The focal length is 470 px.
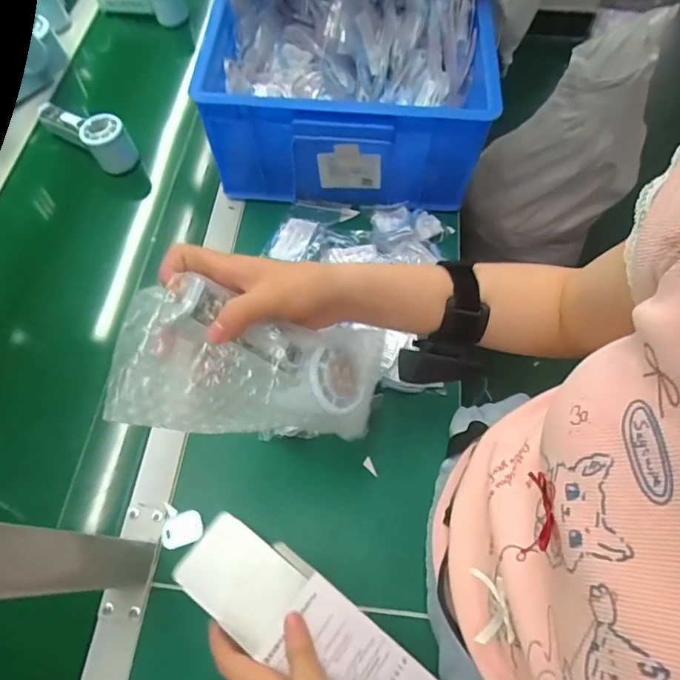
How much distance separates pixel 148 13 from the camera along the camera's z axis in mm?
799

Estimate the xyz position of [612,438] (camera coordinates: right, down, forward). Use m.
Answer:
(0.114, 0.041, 0.199)

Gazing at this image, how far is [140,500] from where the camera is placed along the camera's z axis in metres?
0.495

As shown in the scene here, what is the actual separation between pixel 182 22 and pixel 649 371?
92.6cm

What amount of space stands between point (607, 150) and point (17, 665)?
1279 millimetres

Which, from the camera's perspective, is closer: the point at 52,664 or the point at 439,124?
the point at 439,124

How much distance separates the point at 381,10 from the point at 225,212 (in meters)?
0.346

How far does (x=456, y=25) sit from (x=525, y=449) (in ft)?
1.678

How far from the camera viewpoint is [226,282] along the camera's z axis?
0.316 metres

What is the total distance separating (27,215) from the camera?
2.644 ft

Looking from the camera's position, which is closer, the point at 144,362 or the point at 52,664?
the point at 144,362

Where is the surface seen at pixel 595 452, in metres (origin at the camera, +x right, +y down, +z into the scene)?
(0.110, 0.048, 0.204)

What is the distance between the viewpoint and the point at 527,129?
921 mm

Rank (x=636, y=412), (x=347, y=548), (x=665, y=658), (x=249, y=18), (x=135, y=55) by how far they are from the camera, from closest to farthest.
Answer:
(x=665, y=658), (x=636, y=412), (x=347, y=548), (x=249, y=18), (x=135, y=55)

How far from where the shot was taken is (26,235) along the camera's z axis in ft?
2.716

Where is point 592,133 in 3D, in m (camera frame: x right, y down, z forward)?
(0.477, -0.389, 0.887)

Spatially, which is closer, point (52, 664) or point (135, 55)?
point (52, 664)

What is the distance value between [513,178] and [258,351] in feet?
2.864

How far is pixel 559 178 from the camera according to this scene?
38.29 inches

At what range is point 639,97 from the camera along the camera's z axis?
831 millimetres

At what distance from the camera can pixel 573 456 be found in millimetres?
213

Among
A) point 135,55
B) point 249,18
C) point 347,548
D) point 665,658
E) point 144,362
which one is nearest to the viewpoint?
point 665,658

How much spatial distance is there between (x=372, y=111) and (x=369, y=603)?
0.500m
